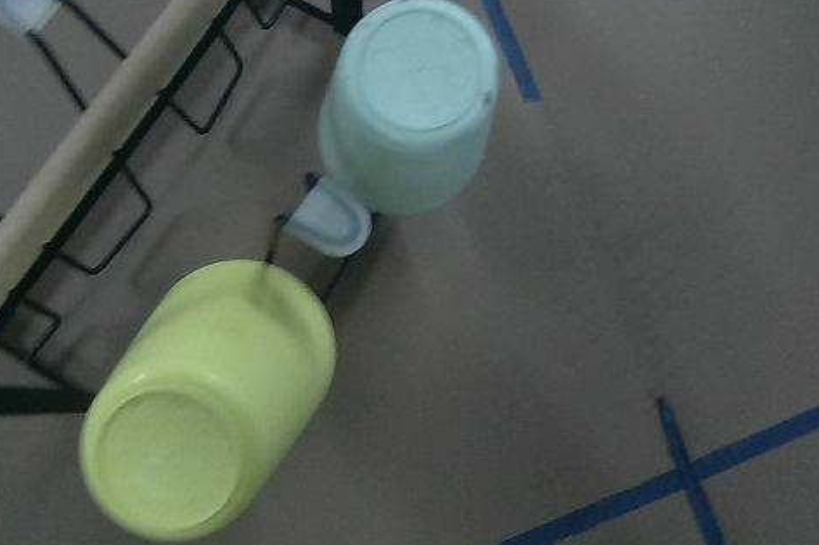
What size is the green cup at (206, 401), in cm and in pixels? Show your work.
Real size ≈ 10.4 cm
Endpoints: (123, 527), (291, 275)
Apparent size = √((291 - 123)² + (527 - 275)²) = 303 px
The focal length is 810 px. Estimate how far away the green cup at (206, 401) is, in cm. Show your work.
Depth = focal length · real size / apparent size = 810 · 10.4 / 303 = 27.8 cm
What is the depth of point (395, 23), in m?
0.283
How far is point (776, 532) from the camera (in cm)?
39.7
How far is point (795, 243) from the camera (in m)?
0.440
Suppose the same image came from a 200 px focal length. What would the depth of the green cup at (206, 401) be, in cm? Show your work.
Depth = focal length · real size / apparent size = 200 · 10.4 / 303 = 6.9 cm
